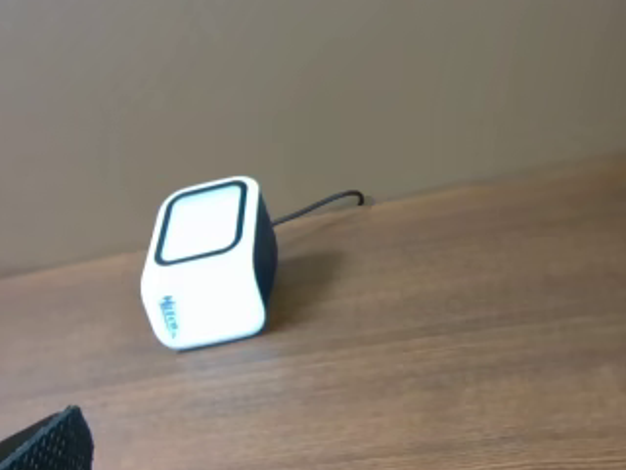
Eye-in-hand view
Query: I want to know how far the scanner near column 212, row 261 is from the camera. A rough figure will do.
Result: That's 0.48m.
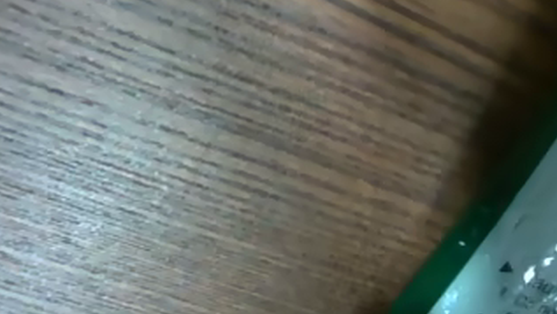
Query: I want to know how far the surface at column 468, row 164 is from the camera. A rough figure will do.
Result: That's 0.08m.
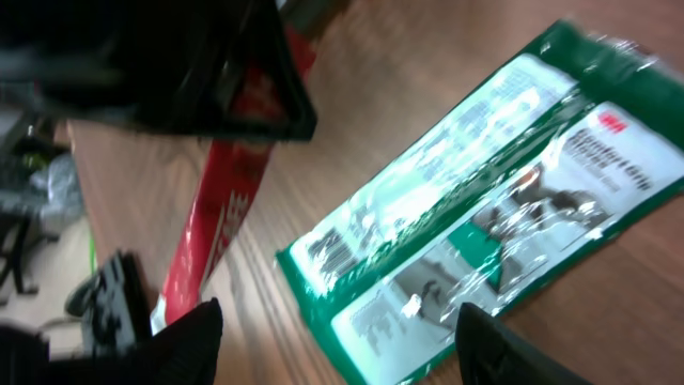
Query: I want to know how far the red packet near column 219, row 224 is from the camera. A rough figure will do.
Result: That's 0.12m.
